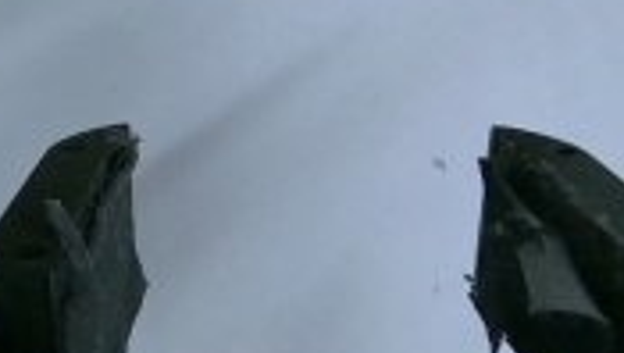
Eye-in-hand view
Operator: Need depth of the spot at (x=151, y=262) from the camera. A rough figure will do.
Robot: Around 0.19 meters
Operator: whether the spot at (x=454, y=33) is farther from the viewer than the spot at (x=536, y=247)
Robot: Yes
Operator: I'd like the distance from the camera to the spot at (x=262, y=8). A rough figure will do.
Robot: Around 0.22 meters
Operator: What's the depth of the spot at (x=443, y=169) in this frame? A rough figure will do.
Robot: Around 0.22 meters
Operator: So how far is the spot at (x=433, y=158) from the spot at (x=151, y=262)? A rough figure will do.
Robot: Around 0.08 meters
